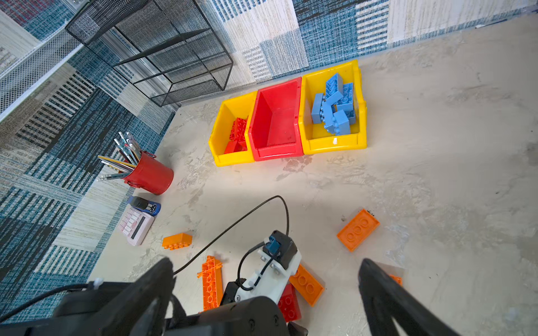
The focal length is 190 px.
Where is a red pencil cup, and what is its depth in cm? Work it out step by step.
Pixel: (152, 176)
Endpoints: (135, 167), (167, 188)
Span in the image = √((167 − 135)² + (188 − 167)²) = 38 px
Physical span ≈ 10.9 cm
Depth = focal length × physical span ÷ span in the image = 190 × 10.9 ÷ 38 = 54.5 cm
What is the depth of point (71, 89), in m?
0.599
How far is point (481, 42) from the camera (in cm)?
38.6
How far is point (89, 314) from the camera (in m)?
0.122
